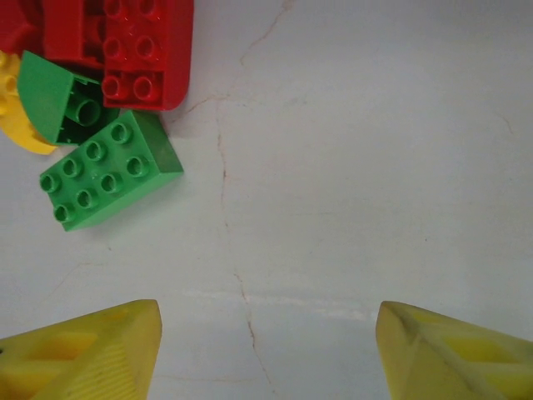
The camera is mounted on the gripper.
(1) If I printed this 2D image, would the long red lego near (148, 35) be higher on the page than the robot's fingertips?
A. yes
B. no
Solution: A
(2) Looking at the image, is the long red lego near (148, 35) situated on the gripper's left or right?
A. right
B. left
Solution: B
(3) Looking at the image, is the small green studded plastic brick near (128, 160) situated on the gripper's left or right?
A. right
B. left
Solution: B
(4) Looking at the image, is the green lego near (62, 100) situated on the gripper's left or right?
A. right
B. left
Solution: B
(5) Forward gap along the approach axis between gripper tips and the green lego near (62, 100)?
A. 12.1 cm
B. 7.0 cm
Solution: B
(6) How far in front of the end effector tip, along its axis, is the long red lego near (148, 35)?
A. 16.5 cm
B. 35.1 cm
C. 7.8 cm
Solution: C
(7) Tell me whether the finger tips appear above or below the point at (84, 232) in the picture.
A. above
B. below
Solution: B
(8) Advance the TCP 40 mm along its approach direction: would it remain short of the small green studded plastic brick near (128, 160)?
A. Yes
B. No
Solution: A
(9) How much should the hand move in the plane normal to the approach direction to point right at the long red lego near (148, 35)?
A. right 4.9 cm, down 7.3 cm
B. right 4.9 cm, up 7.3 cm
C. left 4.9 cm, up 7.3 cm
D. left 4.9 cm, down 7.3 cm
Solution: C
